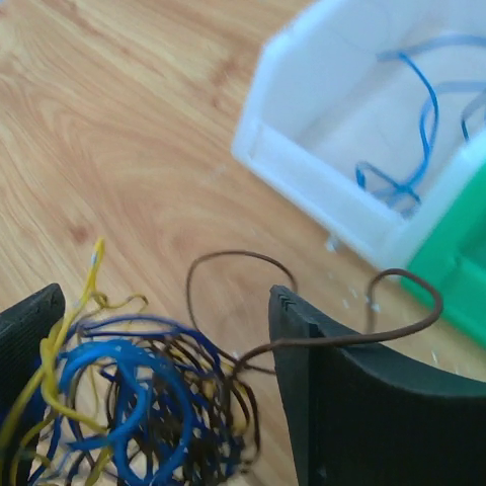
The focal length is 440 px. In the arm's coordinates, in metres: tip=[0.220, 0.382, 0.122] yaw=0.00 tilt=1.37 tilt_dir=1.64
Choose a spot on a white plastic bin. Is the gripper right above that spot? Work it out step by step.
White plastic bin: at (335, 101)
Where the gripper would land: (232, 364)
Gap right in the picture ≈ 0.079 m
Gap up in the picture ≈ 0.165 m
Picture right, in the arm's axes = (cos(yaw), sin(yaw)) = (cos(0.00), sin(0.00)) = (1.000, 0.000)
Picture up, in the arm's axes = (-sin(yaw), cos(yaw)) = (0.000, 1.000)
Move = gap right · picture right + gap up · picture up = 0.079 · (1.000, 0.000) + 0.165 · (0.000, 1.000) = (0.079, 0.165) m
Target = tip + move = (0.220, 0.382) + (0.079, 0.165) = (0.299, 0.547) m
Distance to move = √(0.079² + 0.165²) = 0.183 m
Lined up (within 0.02 m)? 0.183 ≥ 0.02, so no
